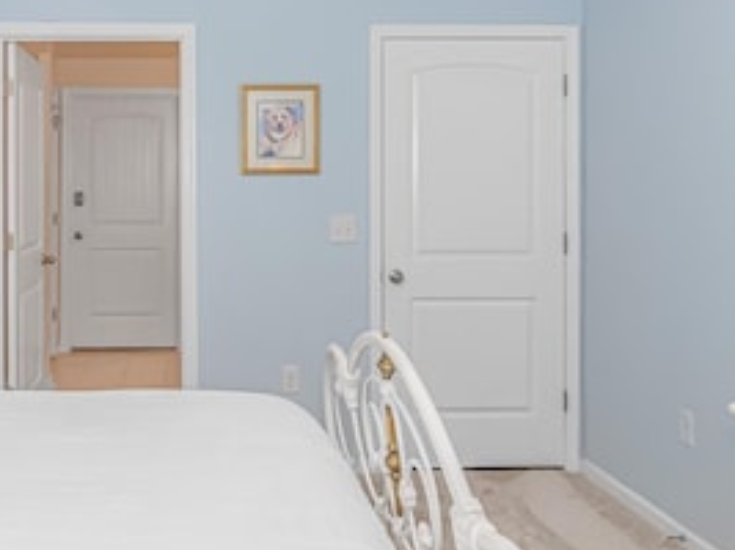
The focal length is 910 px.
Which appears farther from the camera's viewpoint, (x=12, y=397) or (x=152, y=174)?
(x=152, y=174)

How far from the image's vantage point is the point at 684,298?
352cm

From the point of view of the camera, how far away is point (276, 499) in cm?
161

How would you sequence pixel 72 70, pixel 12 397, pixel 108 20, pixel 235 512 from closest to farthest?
pixel 235 512
pixel 12 397
pixel 108 20
pixel 72 70

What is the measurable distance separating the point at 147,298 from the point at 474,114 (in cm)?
344

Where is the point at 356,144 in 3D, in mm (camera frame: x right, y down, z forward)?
(-57, -581, 4046)

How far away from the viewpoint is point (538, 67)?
13.7ft

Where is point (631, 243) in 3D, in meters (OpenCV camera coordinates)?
(1.01, -0.14, 3.86)

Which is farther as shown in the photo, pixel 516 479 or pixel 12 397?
pixel 516 479

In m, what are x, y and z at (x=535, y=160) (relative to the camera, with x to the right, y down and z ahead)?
(0.72, -0.52, 4.24)

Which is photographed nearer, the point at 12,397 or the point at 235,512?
the point at 235,512

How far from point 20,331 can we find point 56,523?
2.88 metres

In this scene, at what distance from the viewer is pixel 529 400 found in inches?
171

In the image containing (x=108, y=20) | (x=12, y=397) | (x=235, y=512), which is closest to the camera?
(x=235, y=512)

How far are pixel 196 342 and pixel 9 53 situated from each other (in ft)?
4.99

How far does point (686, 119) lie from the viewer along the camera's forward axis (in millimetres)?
3421

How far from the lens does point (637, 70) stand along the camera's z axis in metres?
3.73

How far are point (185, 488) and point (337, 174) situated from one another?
101 inches

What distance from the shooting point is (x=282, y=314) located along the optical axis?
4.06 m

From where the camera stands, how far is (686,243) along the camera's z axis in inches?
137

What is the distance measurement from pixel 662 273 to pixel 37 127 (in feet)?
9.73

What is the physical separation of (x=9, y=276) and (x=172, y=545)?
9.27ft

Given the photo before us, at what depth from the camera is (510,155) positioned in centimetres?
421
